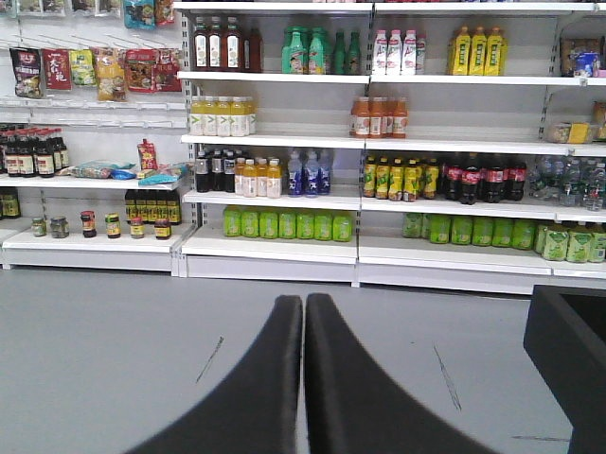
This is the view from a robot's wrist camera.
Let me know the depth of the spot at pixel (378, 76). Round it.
208 centimeters

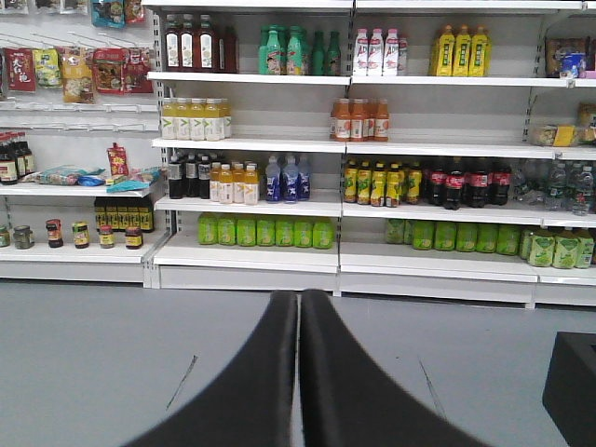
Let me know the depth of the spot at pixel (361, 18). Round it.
209 centimeters

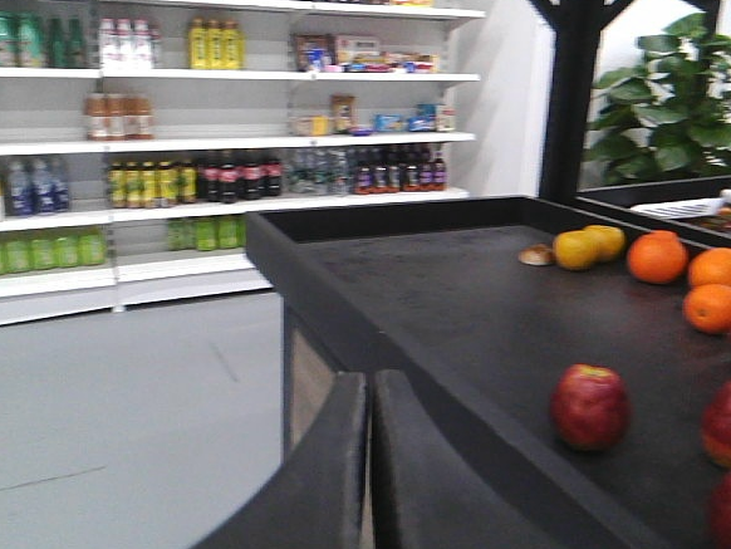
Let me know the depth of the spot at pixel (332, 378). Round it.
107 centimeters

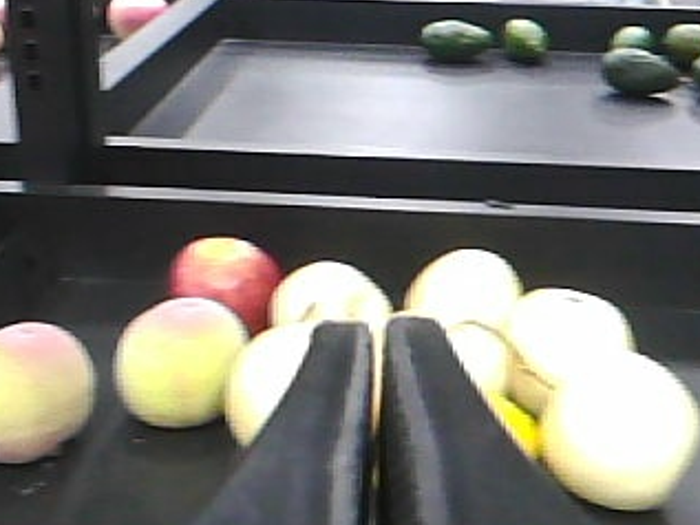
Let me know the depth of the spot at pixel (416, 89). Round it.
133 centimeters

